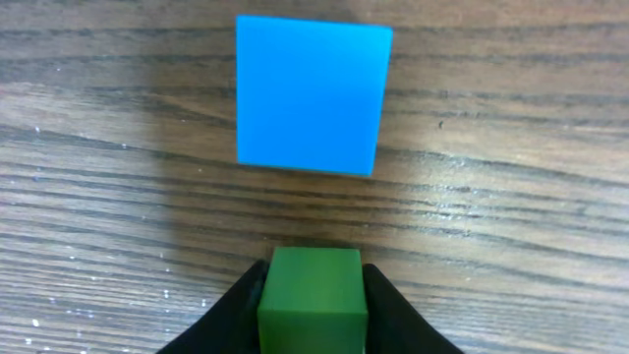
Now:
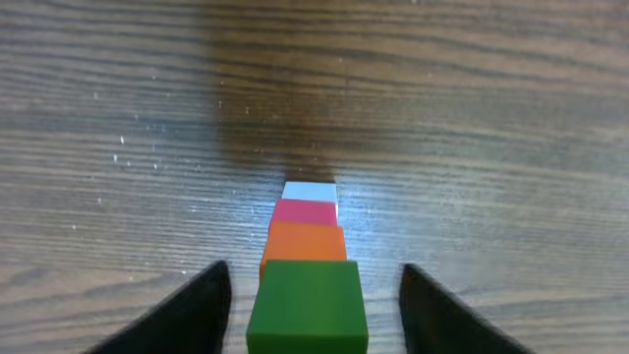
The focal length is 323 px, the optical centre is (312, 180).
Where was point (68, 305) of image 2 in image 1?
out of view
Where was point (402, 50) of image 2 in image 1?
[429, 245]
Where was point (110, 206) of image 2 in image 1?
out of view
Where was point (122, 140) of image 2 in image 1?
[35, 322]
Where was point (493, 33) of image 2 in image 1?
[571, 231]
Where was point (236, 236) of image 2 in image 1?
out of view
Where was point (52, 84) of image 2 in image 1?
out of view
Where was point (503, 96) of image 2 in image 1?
[576, 308]
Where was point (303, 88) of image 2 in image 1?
hidden
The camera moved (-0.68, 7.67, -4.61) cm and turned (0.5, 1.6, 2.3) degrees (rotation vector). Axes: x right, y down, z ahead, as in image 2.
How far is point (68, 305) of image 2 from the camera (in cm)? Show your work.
In image 1: out of view, so can't triangulate
Depth: about 19.5 cm
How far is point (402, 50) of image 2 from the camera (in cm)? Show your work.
In image 1: (429, 245)
Lens distortion: small
With the camera's turn undone = (429, 245) rotated by (-0.5, -1.6, -2.3) degrees = (422, 243)
Shift in y = 243 - 50 = 193 px
Pixels from centre = 243 - 180 = 63 px
Depth = (focal length * move down - pixels from centre * move ahead) / shift = (323 * 7.67 - 63 * (-4.61)) / 193 = (2477.41 - (-290.43)) / 193 = 2767.84 / 193 = 14.3 cm
